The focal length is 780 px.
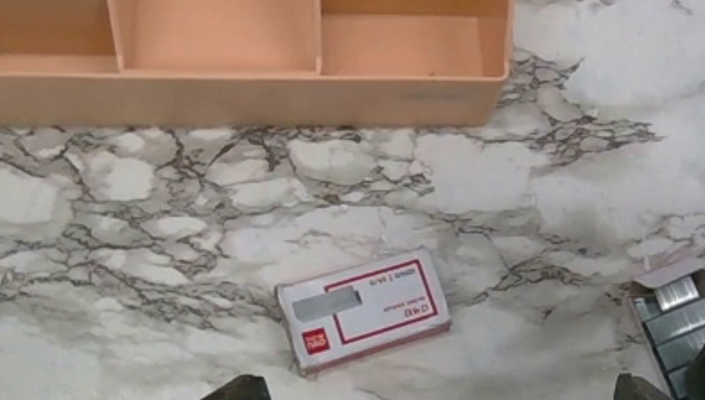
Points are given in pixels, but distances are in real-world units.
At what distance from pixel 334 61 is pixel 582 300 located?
0.543 feet

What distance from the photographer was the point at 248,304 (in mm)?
347

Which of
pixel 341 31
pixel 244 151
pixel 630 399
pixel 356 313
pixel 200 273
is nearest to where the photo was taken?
pixel 630 399

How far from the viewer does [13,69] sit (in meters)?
0.378

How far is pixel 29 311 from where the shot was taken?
1.129 feet

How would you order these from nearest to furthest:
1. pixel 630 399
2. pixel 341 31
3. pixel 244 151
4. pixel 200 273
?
pixel 630 399 → pixel 200 273 → pixel 244 151 → pixel 341 31

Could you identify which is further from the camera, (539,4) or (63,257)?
(539,4)

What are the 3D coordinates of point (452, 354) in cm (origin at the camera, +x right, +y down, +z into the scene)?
(4.5, 6.9, 34.0)

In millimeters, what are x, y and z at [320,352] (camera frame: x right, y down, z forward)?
(-13, 64, 324)

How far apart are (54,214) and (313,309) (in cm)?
12.1

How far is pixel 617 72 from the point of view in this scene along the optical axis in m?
0.398

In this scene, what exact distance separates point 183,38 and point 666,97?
23.8 cm

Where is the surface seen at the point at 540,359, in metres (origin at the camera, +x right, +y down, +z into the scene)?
(0.085, 0.072, 0.339)

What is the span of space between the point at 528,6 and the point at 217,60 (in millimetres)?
162

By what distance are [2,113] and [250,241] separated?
0.384 ft

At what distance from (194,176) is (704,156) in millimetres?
250

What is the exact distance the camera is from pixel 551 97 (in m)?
0.391

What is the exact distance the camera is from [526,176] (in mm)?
374

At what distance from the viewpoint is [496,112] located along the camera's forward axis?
1.270ft

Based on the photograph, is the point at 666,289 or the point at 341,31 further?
the point at 341,31

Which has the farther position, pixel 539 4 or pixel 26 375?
pixel 539 4

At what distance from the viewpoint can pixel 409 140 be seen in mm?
380

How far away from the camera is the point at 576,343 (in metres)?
0.342
